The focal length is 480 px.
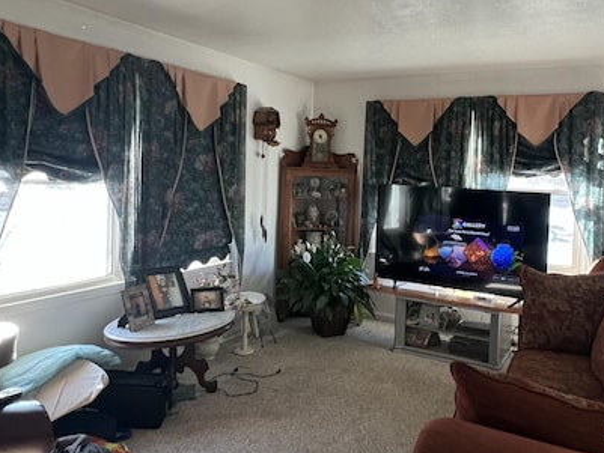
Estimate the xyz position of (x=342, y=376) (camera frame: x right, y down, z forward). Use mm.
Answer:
(307, 1062, 3556)

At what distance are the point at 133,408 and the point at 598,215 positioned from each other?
3.54 meters

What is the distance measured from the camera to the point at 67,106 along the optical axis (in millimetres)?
2936

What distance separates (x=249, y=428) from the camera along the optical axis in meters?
2.92

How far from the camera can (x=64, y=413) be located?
2.56 meters

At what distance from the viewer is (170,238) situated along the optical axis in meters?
3.68

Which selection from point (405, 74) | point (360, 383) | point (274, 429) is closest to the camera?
point (274, 429)

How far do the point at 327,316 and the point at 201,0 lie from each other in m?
2.74

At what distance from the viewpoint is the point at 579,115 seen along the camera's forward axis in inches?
144

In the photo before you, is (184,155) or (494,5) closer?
(494,5)

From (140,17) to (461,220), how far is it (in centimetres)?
283

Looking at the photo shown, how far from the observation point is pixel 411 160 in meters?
4.50

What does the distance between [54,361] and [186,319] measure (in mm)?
780

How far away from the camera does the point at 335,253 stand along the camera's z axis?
14.3 ft

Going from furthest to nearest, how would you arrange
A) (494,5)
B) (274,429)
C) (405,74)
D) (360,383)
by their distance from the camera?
1. (405,74)
2. (360,383)
3. (274,429)
4. (494,5)

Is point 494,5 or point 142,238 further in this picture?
point 142,238

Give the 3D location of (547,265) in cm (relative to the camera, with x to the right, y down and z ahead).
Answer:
(205, 33, 386)

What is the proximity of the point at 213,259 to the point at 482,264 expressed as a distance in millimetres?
2197

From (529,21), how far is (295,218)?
9.08ft

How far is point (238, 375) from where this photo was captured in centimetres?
361

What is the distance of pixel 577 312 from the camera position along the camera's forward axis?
268cm

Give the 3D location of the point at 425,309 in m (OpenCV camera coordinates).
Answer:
(1.06, 0.70, 4.11)

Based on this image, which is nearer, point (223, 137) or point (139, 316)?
point (139, 316)
